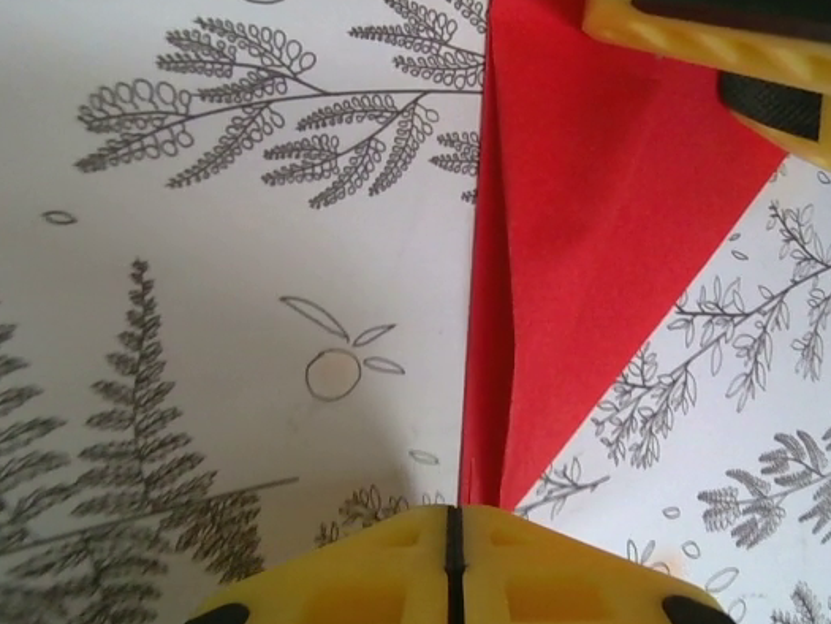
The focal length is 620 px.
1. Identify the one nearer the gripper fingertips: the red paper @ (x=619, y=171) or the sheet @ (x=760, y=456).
The red paper.
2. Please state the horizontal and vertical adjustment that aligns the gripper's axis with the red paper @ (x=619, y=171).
Right 31 mm, up 44 mm.
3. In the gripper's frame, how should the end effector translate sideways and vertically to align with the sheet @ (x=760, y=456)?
Right 74 mm, down 25 mm.
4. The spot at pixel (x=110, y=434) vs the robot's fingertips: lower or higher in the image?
Higher.
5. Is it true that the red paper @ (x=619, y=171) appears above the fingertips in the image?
Yes.
